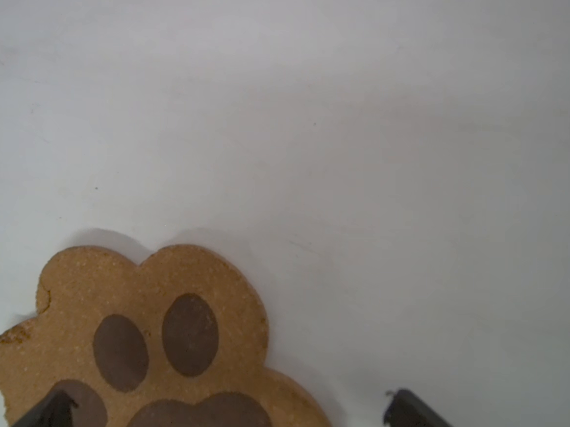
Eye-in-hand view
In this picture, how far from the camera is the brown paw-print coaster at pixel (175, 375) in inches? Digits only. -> 4.1
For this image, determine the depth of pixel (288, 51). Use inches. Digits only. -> 4.4
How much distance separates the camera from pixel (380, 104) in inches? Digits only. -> 4.4
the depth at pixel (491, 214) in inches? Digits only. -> 4.4
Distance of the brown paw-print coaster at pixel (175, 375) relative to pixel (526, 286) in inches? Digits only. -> 4.3
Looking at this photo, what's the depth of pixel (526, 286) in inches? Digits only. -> 4.3
